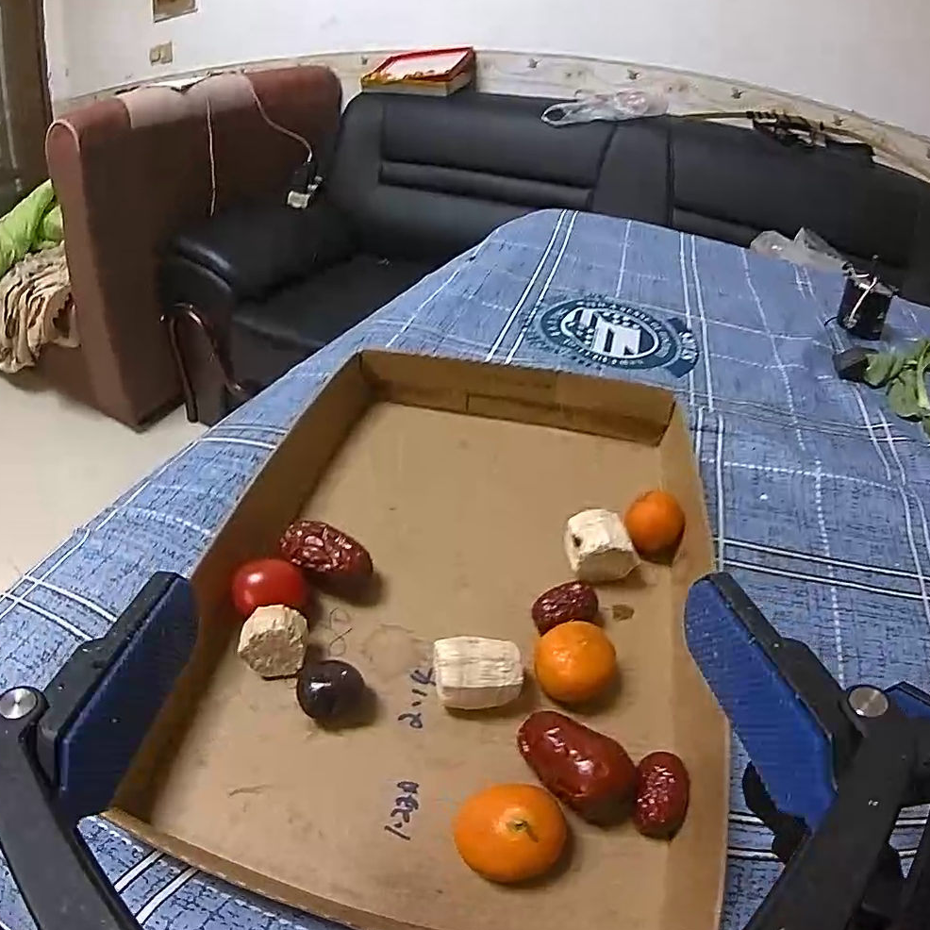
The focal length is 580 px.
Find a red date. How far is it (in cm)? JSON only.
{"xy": [317, 548], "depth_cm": 24.2}
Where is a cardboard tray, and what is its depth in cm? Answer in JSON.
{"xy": [458, 468], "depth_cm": 32.8}
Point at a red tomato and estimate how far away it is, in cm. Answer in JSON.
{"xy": [265, 582], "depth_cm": 22.4}
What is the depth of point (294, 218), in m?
1.502
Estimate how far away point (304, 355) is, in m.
1.240
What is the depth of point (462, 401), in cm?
36.9
